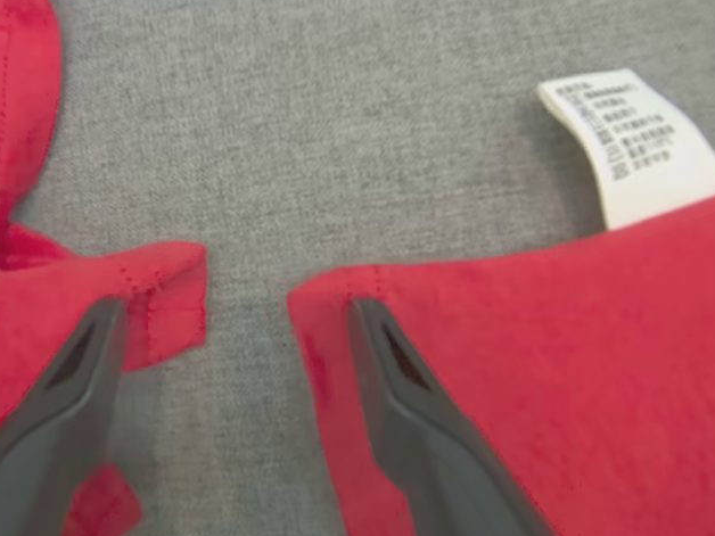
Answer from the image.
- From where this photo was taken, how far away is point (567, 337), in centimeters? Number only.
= 11.7
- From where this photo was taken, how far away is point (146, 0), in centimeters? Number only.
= 13.1
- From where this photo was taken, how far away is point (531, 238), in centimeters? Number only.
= 12.6
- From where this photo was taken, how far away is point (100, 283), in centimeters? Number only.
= 9.5
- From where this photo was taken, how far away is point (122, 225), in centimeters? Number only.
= 12.3
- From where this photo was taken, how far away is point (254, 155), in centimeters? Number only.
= 12.6
